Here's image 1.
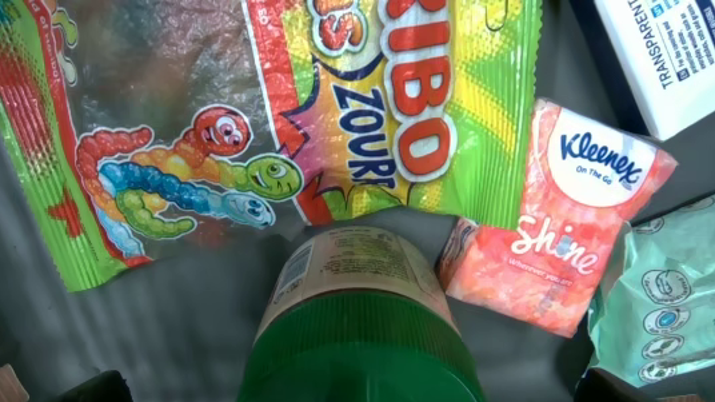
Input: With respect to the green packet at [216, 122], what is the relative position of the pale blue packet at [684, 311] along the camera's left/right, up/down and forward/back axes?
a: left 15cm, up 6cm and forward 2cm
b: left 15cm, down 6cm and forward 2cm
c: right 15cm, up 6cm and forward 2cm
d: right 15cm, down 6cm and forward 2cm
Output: d
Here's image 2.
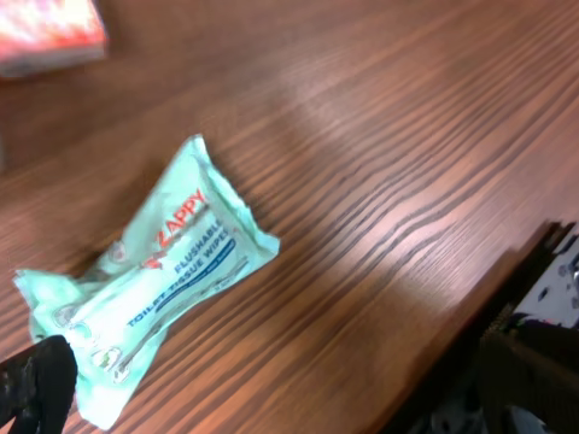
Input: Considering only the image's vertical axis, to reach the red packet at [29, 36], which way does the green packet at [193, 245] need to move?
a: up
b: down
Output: a
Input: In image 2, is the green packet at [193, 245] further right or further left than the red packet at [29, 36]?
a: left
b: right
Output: b
